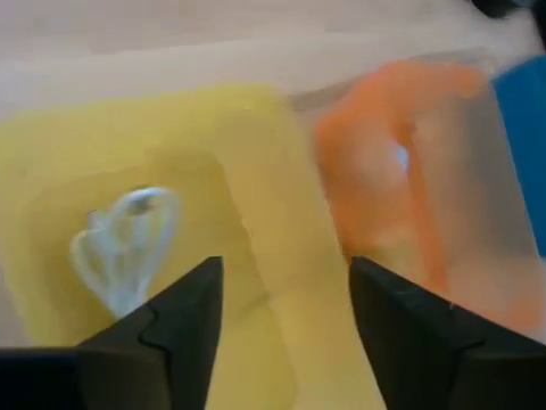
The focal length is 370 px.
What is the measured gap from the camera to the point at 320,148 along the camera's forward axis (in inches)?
10.66

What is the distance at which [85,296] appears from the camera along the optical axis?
0.174 meters

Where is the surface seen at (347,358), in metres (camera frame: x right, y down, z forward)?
(0.050, 0.104, 0.252)

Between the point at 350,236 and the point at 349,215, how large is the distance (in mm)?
15

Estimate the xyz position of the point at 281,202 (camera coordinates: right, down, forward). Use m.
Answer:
(0.005, -0.002, 0.246)

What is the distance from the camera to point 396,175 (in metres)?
0.305

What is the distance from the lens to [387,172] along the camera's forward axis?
11.95 inches

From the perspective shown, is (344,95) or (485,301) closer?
(344,95)

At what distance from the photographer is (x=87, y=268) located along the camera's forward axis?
15.6 centimetres

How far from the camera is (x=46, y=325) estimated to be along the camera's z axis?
16.4cm

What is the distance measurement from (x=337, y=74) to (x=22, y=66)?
0.214 m

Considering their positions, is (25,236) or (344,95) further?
(344,95)

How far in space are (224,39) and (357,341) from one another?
225mm

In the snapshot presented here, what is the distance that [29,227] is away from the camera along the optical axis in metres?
0.167

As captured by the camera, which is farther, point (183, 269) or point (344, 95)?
point (344, 95)

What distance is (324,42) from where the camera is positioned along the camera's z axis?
0.961ft

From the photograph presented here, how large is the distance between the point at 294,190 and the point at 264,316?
85 millimetres

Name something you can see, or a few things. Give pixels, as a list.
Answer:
- clear coiled cable (124, 244)
